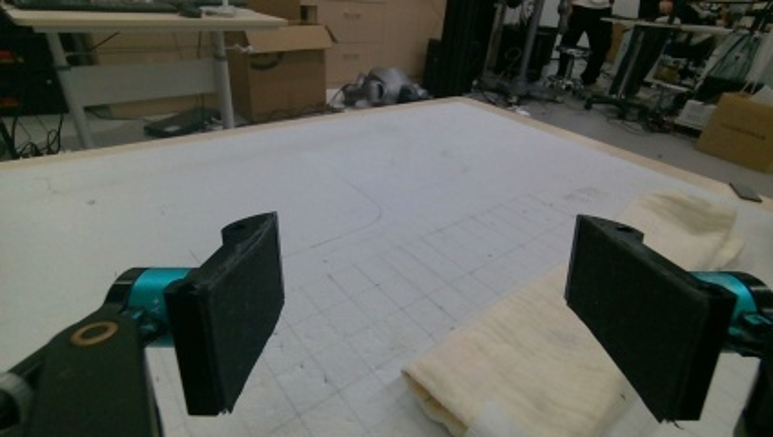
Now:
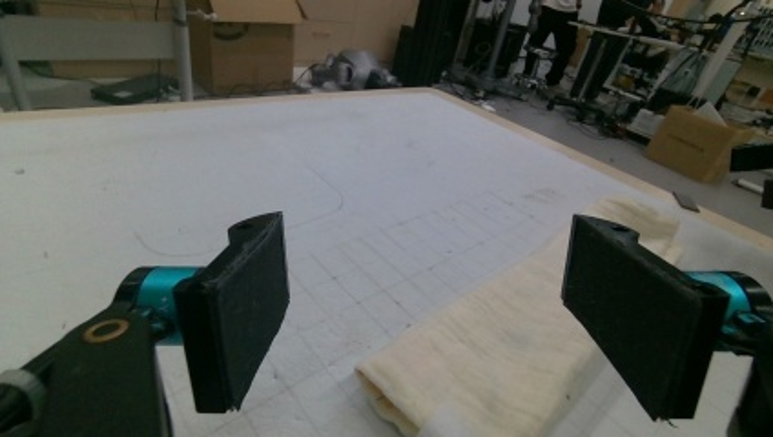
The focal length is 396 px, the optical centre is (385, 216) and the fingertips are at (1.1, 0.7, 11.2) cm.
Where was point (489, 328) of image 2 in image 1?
[535, 328]
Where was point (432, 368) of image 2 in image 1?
[478, 368]
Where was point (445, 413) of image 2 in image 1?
[493, 411]
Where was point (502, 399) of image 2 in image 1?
[552, 398]
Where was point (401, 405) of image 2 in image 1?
[449, 405]
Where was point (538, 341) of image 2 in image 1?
[587, 340]
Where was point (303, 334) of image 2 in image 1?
[350, 339]
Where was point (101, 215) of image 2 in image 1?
[160, 237]
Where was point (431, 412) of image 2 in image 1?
[479, 411]
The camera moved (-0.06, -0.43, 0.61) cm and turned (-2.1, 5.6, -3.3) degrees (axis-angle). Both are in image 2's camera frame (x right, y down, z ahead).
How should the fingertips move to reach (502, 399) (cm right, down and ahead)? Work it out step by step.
Same point in image 1: (552, 398)
Lens distortion: small
Corrected for the turn = (552, 398) rotated by (2.1, -5.6, 3.3) degrees = (496, 383)
Shift in y = 383 - 399 = -16 px
Pixels from centre = 383 - 216 = 167 px
Depth = (focal length * move down - pixels from centre * move ahead) / shift = (396 * (-0.43) - 167 * 0.61) / (-16) = (-170.28 - 101.87) / (-16) = -272.15 / (-16) = 17.0 cm
Right of the camera = (x - centre x) * depth / focal length = (502 - 385) * 17.0 / 396 = 5.0 cm
Down from the camera = (y - centre y) * depth / focal length = (399 - 216) * 17.0 / 396 = 7.9 cm
From the fingertips = (right, down, depth) - fingertips = (5.0, 7.9, 17.0) - (1.1, 0.7, 11.2) = (3.9, 7.2, 5.8) cm
Between the fingers? no
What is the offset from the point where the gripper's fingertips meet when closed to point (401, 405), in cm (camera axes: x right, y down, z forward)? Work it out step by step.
Same point in image 1: (449, 405)
Lens distortion: small
Corrected for the turn = (449, 405) rotated by (2.1, -5.6, 3.3) degrees = (399, 388)
Shift in y = 388 - 405 = -17 px
Pixels from centre = 388 - 216 = 172 px
Depth = (focal length * move down - pixels from centre * move ahead) / shift = (396 * (-0.43) - 172 * 0.61) / (-17) = (-170.28 - 104.92) / (-17) = -275.2 / (-17) = 16.2 cm
Right of the camera = (x - centre x) * depth / focal length = (401 - 385) * 16.2 / 396 = 0.7 cm
Down from the camera = (y - centre y) * depth / focal length = (405 - 216) * 16.2 / 396 = 7.7 cm
From the fingertips = (right, down, depth) - fingertips = (0.7, 7.7, 16.2) - (1.1, 0.7, 11.2) = (-0.4, 7.0, 5.0) cm
Between the fingers? no
